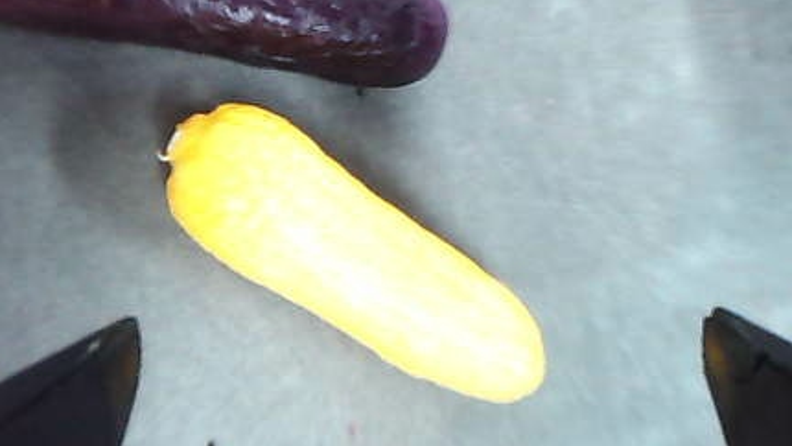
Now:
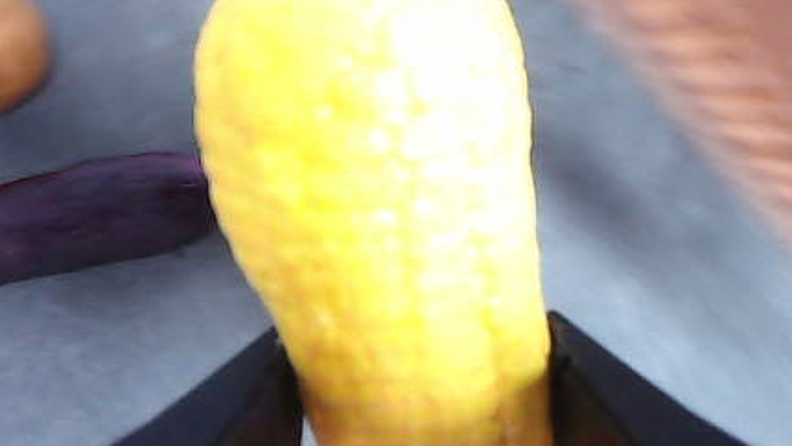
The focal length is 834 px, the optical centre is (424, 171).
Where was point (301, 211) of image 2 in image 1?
moved
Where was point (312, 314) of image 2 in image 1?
moved
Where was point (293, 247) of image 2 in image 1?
moved
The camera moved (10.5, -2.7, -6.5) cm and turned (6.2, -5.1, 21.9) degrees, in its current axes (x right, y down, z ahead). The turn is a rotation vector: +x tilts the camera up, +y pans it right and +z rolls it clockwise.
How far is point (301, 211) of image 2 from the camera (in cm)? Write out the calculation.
Same point in image 1: it moved, so can't triangulate
Depth by eye ≈ 12.8 cm
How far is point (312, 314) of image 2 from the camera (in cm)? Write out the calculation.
Same point in image 1: it moved, so can't triangulate
Depth by eye ≈ 13.8 cm
